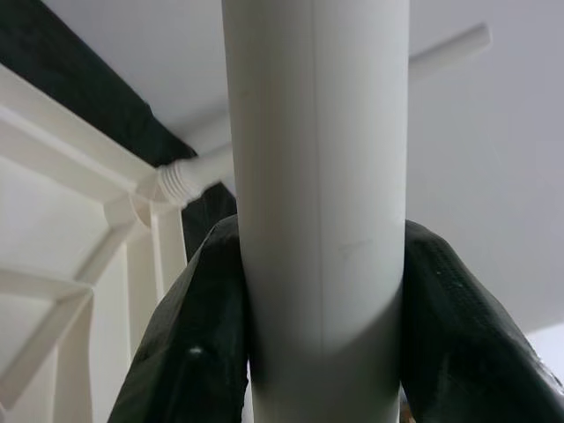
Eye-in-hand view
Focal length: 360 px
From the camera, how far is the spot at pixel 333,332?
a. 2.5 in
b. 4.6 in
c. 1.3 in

a. 2.5 in

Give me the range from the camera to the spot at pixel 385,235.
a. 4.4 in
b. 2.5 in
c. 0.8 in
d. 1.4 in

b. 2.5 in

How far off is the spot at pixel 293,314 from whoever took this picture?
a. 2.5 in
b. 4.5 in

a. 2.5 in

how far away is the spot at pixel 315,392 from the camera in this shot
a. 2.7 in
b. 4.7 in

a. 2.7 in

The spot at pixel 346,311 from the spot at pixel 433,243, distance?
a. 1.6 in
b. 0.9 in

b. 0.9 in

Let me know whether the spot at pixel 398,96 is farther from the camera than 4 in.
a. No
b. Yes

a. No

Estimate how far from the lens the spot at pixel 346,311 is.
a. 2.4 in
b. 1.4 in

a. 2.4 in

